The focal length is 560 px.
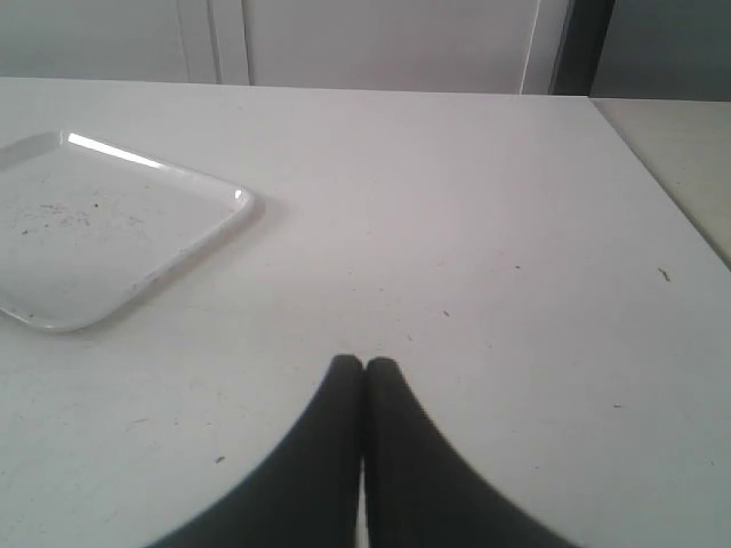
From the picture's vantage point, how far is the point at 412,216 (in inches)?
18.34

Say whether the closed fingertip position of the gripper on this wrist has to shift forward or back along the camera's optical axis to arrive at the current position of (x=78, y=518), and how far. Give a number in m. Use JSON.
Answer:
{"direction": "forward", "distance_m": 0.134}

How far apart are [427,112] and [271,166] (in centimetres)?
21.3

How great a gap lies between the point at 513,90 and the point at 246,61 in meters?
0.531

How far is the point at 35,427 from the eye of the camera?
0.957ft

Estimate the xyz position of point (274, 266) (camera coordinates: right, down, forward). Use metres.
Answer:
(-0.065, 0.012, 0.406)

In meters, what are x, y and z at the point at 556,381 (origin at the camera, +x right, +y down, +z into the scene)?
(0.111, 0.076, 0.327)

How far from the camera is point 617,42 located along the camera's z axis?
99.6 centimetres

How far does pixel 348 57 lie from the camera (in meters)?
1.098

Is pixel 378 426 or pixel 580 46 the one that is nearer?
pixel 378 426

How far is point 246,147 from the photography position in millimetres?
558

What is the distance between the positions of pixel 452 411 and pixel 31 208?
36.7cm

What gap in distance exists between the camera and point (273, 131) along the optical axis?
592mm

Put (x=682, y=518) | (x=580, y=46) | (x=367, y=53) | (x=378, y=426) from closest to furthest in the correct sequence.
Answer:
(x=378, y=426) < (x=682, y=518) < (x=580, y=46) < (x=367, y=53)

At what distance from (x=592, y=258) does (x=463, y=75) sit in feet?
2.500

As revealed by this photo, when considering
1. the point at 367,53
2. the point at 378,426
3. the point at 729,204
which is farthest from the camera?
the point at 367,53

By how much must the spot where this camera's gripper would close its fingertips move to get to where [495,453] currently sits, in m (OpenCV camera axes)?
(0.067, 0.071, 0.167)

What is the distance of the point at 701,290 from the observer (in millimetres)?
401

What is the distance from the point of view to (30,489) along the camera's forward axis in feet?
0.867

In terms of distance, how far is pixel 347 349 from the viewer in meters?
0.341

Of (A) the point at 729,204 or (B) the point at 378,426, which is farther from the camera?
(A) the point at 729,204

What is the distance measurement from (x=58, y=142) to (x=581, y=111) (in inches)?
22.12

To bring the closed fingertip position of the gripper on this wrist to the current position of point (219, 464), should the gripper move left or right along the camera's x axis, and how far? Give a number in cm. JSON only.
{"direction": "left", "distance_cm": 7.0}

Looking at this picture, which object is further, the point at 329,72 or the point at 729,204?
the point at 329,72

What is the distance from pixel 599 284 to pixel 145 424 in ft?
1.005

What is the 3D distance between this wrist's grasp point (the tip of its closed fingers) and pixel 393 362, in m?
0.217

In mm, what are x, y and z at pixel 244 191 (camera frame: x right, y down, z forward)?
(-100, -49, 472)
